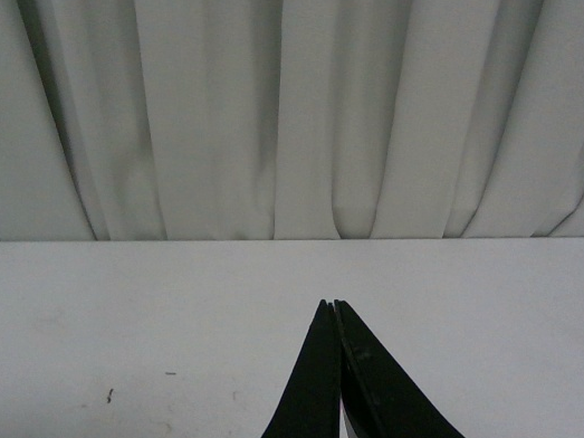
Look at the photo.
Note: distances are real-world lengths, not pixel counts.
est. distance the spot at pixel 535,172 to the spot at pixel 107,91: 0.487 m
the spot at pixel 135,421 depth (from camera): 0.378 m
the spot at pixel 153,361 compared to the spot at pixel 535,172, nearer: the spot at pixel 153,361
